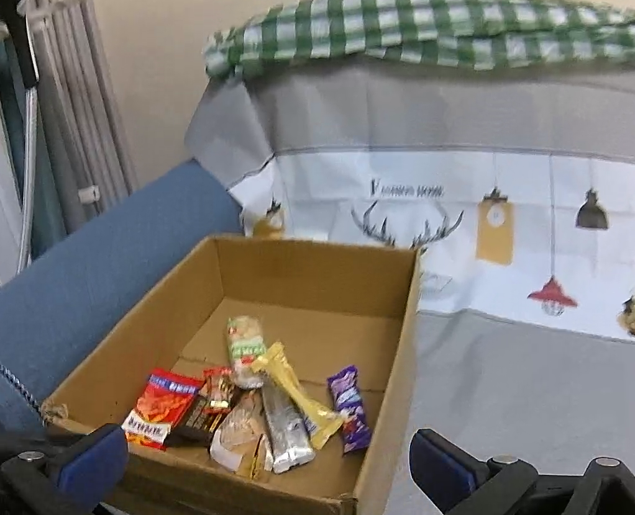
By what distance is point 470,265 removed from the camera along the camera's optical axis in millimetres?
704

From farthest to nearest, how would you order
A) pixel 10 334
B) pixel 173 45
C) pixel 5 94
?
pixel 173 45 → pixel 5 94 → pixel 10 334

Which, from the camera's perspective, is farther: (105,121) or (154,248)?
(105,121)

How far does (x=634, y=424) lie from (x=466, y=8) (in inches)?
26.77

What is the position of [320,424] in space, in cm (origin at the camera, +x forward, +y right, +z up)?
(41.2, 0.5, -15.4)

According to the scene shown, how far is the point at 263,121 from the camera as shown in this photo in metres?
0.820

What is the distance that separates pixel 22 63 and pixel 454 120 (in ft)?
2.649

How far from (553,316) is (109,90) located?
1.132 meters

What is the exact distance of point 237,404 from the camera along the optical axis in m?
0.464

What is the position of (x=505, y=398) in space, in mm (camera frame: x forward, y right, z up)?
(481, 217, -153)

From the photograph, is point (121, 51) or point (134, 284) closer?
point (134, 284)

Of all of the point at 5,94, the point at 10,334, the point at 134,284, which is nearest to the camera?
the point at 10,334

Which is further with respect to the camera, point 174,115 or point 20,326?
point 174,115

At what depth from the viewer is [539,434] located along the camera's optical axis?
428 mm

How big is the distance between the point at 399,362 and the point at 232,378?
18.4 cm

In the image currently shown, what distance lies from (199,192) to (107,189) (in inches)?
20.12

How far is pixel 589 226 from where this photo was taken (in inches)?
25.66

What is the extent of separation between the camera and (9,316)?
412mm

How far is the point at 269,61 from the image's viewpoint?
0.769m

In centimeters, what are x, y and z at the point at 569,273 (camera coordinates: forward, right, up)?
(64.6, 39.1, -1.3)

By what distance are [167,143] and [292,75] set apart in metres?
0.486

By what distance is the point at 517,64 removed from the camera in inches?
26.58

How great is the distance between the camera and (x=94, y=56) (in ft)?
3.353
